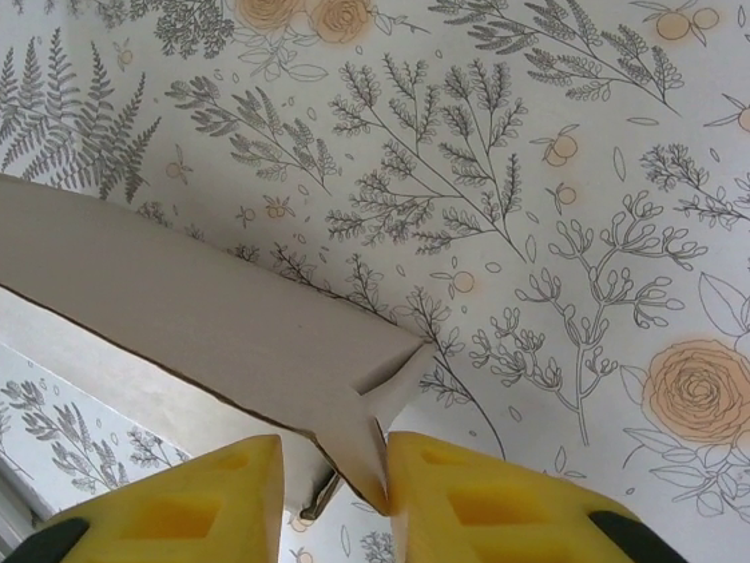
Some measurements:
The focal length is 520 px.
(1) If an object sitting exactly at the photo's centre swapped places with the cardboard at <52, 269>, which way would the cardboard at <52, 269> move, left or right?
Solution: Right
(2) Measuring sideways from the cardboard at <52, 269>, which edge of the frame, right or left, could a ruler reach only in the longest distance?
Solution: Right
